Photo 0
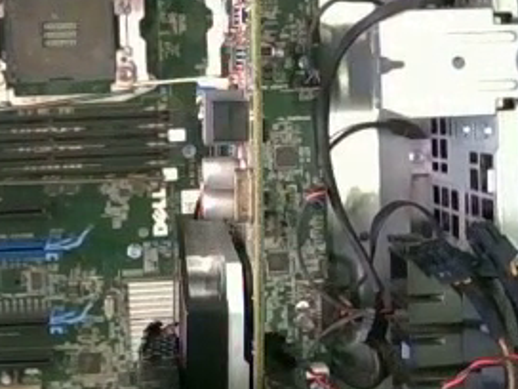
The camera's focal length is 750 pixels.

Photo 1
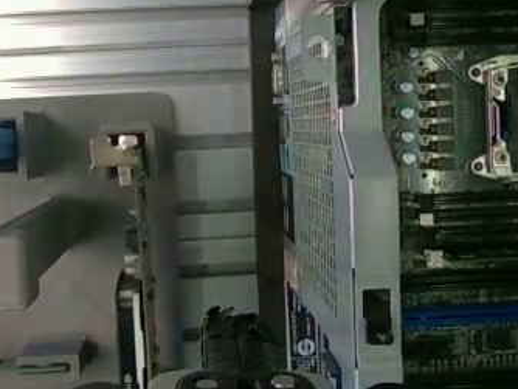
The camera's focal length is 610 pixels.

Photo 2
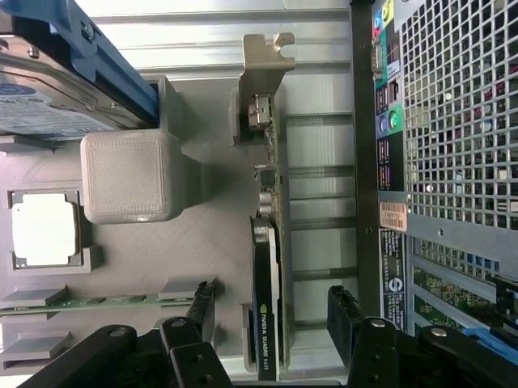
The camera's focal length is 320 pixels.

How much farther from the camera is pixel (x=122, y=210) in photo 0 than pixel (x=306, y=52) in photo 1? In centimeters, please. 18.9 centimetres
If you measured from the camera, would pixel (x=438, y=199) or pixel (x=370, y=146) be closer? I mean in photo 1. pixel (x=370, y=146)
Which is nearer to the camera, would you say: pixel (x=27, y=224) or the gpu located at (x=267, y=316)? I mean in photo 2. the gpu located at (x=267, y=316)
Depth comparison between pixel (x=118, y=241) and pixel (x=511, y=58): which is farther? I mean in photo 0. pixel (x=118, y=241)
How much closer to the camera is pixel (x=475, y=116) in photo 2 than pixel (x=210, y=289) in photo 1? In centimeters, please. 25.3 centimetres
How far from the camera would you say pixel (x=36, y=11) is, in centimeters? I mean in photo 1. 35.3 centimetres
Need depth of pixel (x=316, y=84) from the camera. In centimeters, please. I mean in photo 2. 24.2 centimetres
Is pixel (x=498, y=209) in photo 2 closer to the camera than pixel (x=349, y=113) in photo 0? yes
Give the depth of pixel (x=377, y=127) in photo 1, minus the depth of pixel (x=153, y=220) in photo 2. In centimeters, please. 12.7 centimetres
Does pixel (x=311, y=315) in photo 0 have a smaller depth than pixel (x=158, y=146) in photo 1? no
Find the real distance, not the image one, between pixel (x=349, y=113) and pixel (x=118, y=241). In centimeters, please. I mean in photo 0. 14.8 centimetres
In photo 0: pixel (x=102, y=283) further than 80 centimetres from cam no
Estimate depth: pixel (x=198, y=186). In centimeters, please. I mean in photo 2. 21.1 centimetres
